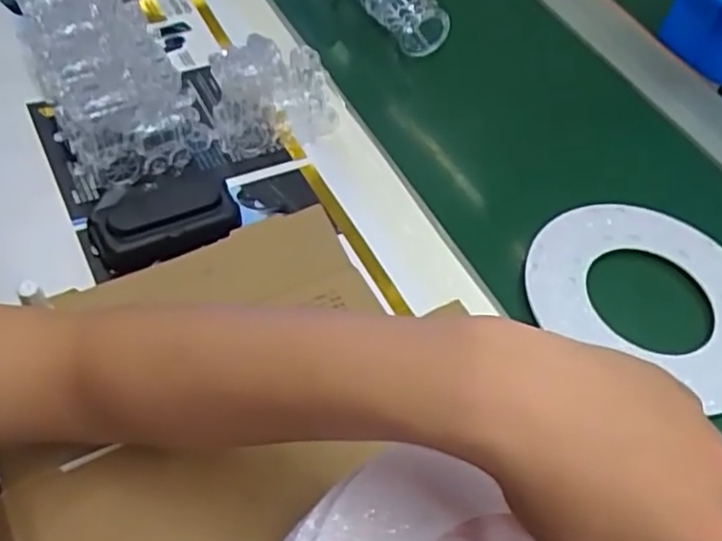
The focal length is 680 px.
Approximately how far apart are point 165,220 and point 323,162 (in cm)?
15.9

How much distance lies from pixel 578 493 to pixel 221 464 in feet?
0.806

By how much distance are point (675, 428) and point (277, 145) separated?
41.2 centimetres

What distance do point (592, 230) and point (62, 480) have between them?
0.439 m

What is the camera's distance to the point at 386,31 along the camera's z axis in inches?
28.08

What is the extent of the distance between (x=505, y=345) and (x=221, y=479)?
23.6cm

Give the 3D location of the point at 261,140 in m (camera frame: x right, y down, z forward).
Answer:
(-0.084, -0.110, 0.574)

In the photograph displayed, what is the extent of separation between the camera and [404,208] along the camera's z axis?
57.6 centimetres

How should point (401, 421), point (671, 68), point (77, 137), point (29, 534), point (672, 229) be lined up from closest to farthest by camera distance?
1. point (401, 421)
2. point (29, 534)
3. point (77, 137)
4. point (672, 229)
5. point (671, 68)

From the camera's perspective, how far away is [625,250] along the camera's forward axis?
569mm

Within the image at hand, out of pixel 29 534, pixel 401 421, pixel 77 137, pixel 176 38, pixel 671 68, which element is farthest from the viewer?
pixel 671 68

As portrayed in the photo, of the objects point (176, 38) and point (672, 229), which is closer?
point (672, 229)

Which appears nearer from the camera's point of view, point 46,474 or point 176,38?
point 46,474

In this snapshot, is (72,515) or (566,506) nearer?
(566,506)

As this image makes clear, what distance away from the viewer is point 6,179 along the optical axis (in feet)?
2.048

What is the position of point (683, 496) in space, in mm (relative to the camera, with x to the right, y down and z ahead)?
(113, 80, 238)

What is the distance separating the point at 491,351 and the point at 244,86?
363 millimetres

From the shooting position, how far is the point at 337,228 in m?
0.528

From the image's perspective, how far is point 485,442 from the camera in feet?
0.815

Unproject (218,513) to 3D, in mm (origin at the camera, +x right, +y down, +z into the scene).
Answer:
(-86, 146, 403)

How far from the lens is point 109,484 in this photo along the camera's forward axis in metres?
0.402

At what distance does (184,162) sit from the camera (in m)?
0.555

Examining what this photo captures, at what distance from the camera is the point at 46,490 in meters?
0.389
